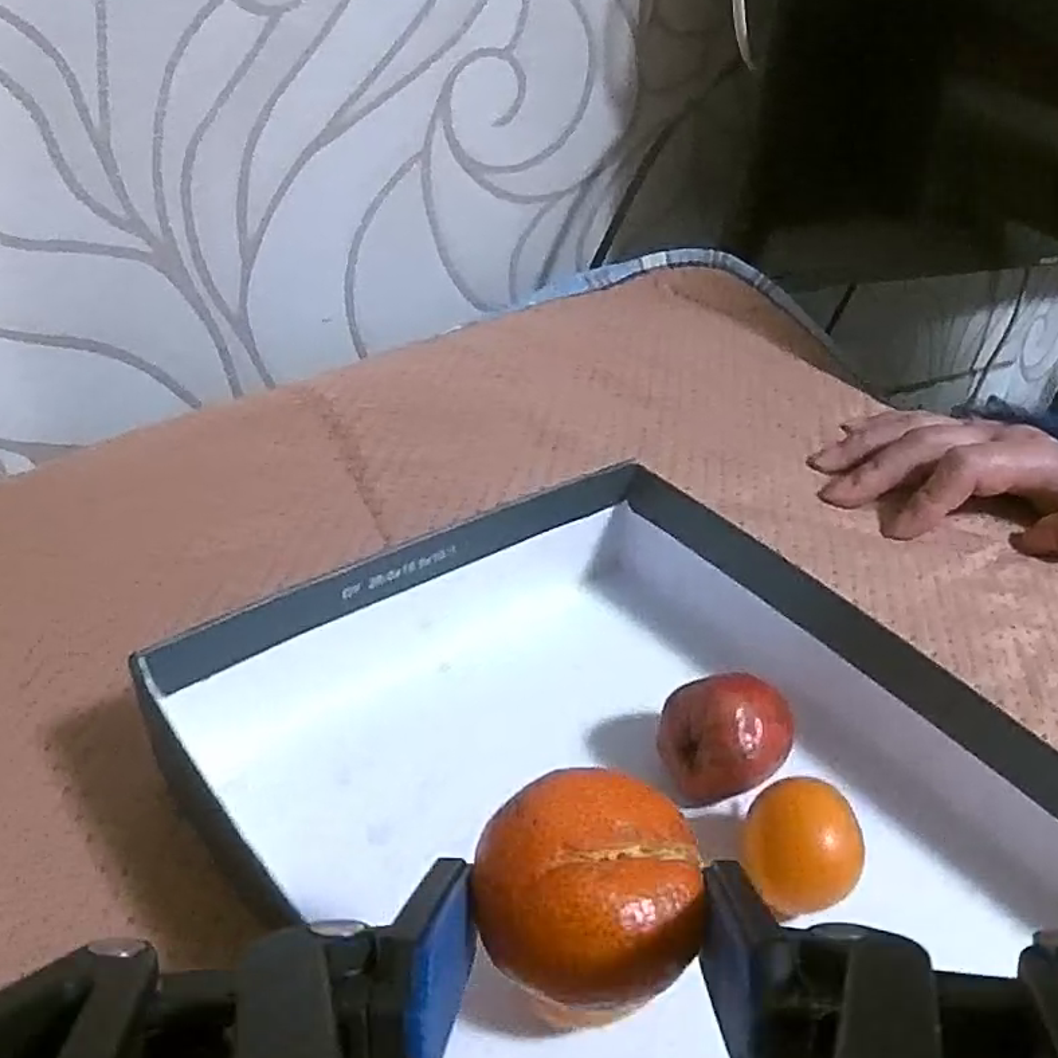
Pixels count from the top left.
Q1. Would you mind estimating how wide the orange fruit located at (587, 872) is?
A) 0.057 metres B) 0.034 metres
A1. B

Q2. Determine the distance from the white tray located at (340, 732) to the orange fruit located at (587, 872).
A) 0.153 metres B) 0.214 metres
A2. A

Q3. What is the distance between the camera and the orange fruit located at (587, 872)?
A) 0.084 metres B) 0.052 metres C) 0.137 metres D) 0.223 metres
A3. C

